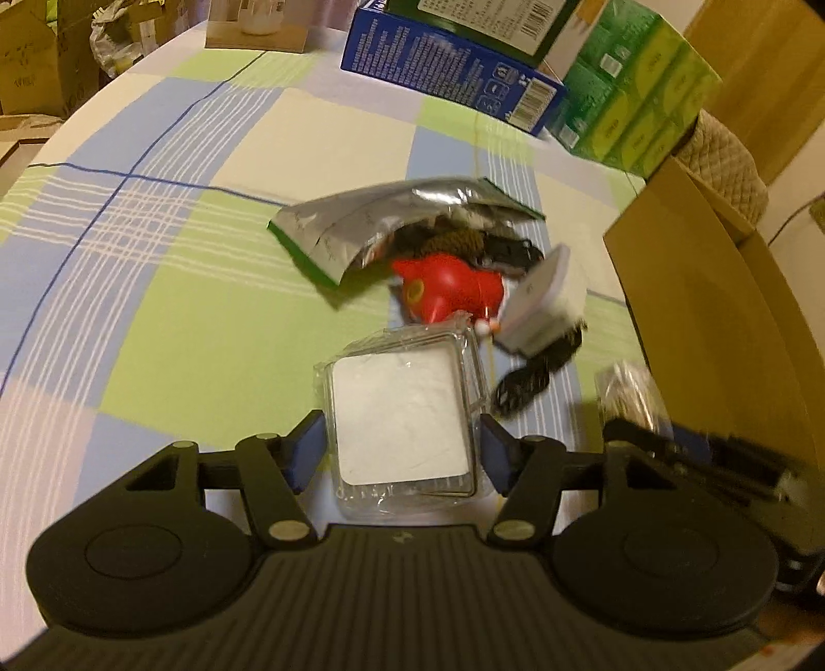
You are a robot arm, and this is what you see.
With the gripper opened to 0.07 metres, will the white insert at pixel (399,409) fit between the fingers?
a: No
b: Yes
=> b
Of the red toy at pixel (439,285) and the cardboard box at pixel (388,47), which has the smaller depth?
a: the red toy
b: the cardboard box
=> a
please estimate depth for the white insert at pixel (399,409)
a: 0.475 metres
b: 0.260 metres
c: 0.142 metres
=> c
